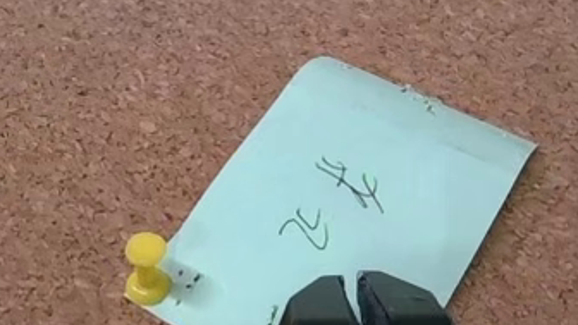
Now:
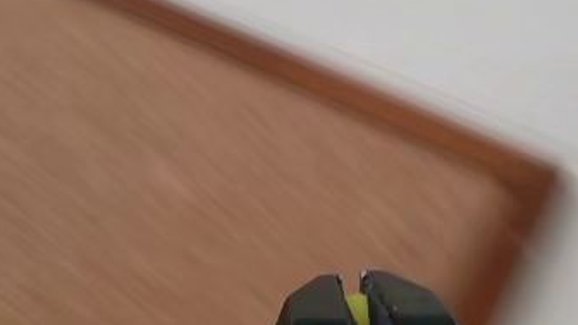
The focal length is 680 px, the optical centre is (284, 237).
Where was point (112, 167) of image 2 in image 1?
out of view
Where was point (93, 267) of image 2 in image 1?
[257, 92]
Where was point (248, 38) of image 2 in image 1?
out of view
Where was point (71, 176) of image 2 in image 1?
out of view
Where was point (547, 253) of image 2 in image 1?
out of view
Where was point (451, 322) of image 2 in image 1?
on the gripper
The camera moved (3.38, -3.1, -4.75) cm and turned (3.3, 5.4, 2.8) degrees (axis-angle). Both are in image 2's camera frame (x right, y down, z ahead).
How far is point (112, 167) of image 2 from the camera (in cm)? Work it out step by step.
Same point in image 1: out of view, so can't triangulate
Depth by eye ≈ 21.9 cm
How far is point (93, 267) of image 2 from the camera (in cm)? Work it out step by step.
Same point in image 1: (257, 92)
Lens distortion: small
Corrected for the turn = (257, 92) rotated by (-3.3, -5.4, -2.8) degrees = (187, 134)
Parallax in y = 134 - 267 = -133 px
Pixels from centre = 134 - 237 = -103 px
Depth = (focal length * move down - pixels from centre * move ahead) / parallax = (680 * (-3.1) - (-103) * (-4.75)) / (-133) = (-2108 - 489.25) / (-133) = -2597.25 / (-133) = 19.5 cm
